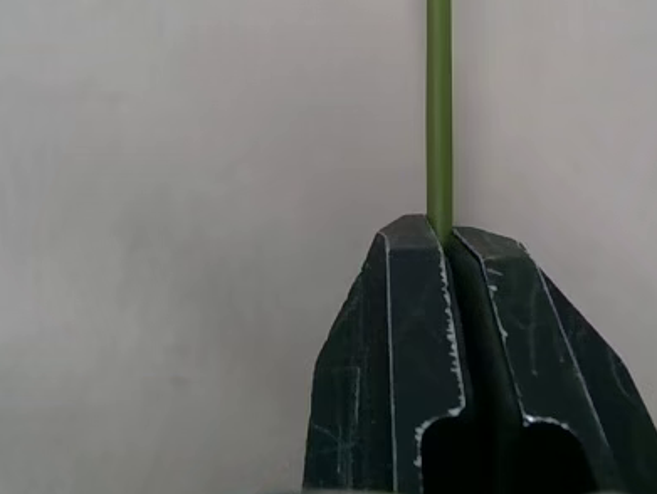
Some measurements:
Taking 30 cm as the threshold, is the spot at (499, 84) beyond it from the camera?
no
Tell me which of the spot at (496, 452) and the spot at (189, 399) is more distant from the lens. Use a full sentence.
Of the spot at (496, 452) and the spot at (189, 399), the one farther from the camera is the spot at (189, 399).
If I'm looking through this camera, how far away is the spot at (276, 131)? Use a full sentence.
The distance between the camera and the spot at (276, 131) comes out to 11.5 cm.
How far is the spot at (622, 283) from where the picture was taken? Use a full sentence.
From the lens, the spot at (622, 283) is about 11.5 cm away.
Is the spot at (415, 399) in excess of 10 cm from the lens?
no
